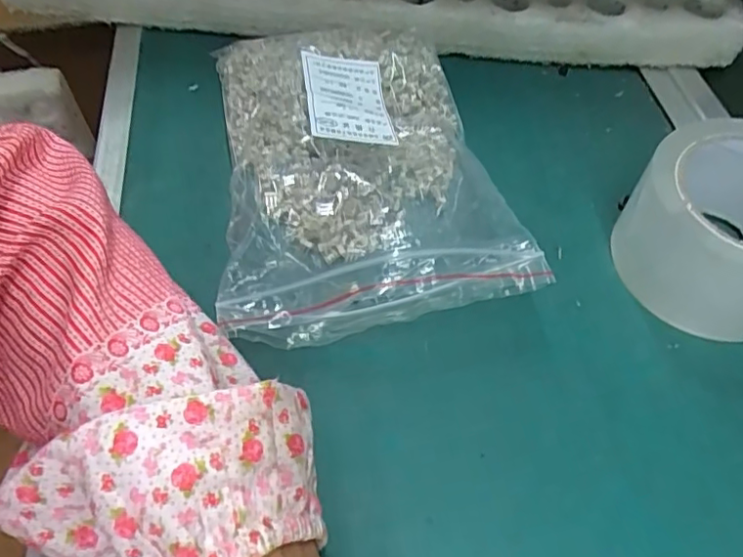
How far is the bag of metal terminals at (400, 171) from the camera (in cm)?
35.2
